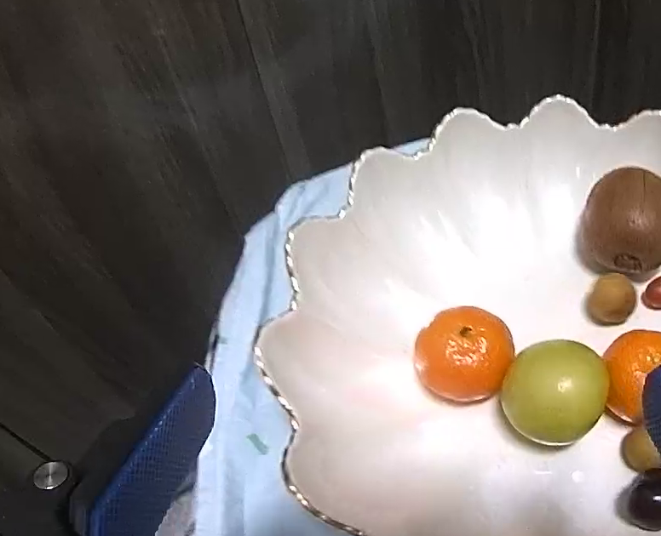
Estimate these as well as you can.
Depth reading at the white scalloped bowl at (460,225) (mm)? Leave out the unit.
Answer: 297
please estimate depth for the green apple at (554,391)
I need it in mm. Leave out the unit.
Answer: 195
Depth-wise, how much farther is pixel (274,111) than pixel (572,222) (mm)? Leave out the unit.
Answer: 130
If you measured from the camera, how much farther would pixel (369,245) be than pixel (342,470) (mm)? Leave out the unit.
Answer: 75
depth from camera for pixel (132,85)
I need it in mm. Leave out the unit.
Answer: 343
